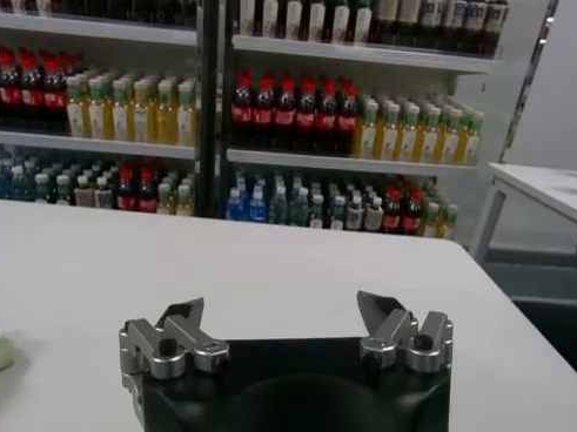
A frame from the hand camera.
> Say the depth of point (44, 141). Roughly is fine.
approximately 127 cm
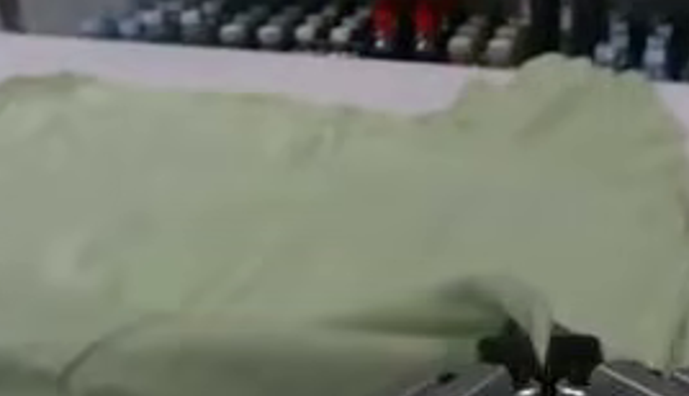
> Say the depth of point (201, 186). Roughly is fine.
approximately 57 cm
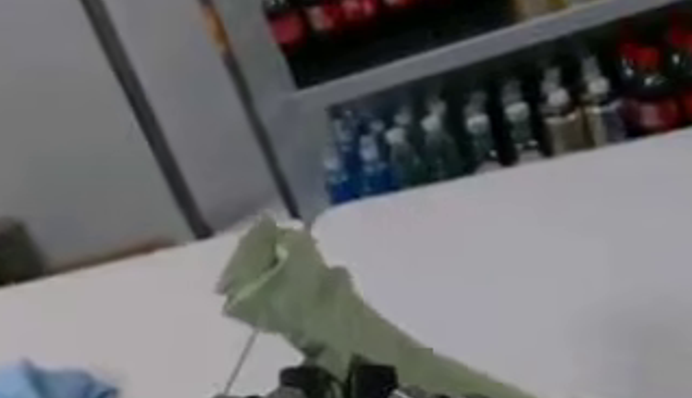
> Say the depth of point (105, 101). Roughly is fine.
approximately 216 cm
